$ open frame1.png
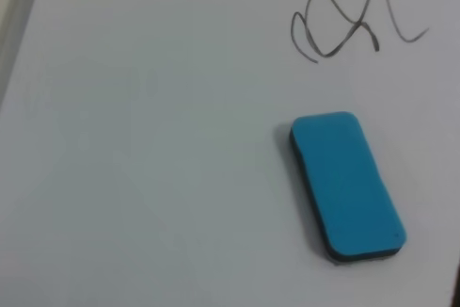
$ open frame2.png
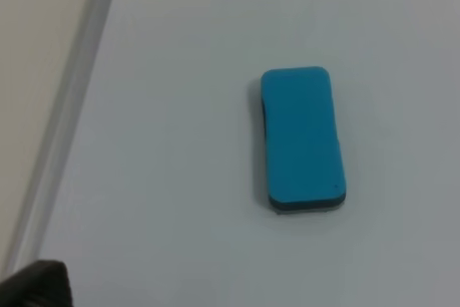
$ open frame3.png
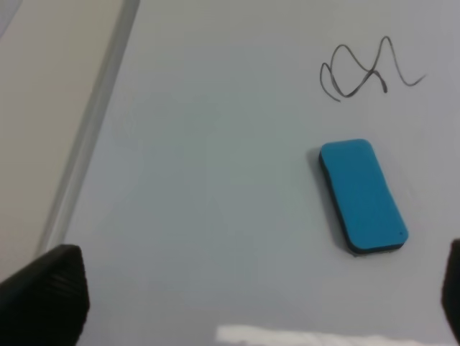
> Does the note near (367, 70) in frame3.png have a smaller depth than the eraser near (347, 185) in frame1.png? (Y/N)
N
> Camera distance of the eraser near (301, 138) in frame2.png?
14.1 inches
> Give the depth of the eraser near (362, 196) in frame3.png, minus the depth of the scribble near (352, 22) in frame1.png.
-3.2 inches
